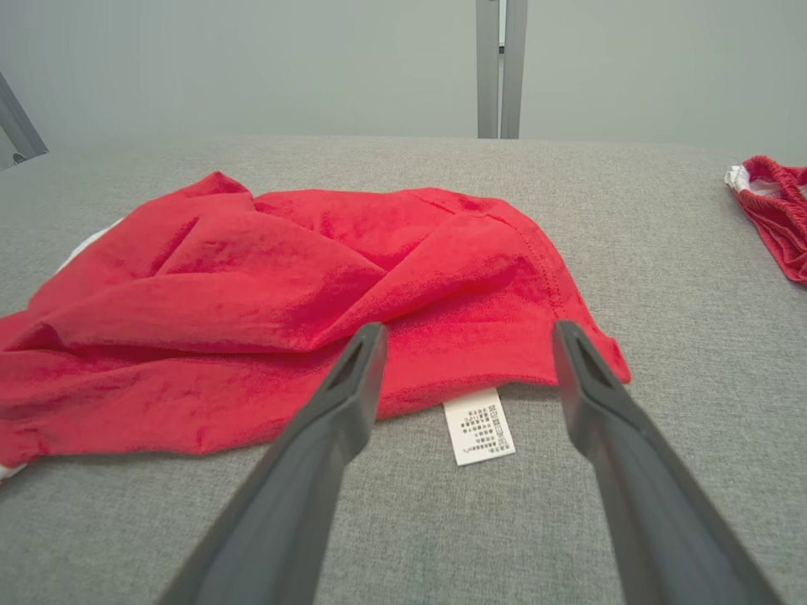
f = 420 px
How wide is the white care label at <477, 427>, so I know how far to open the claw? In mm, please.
26
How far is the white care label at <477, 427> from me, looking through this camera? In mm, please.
185
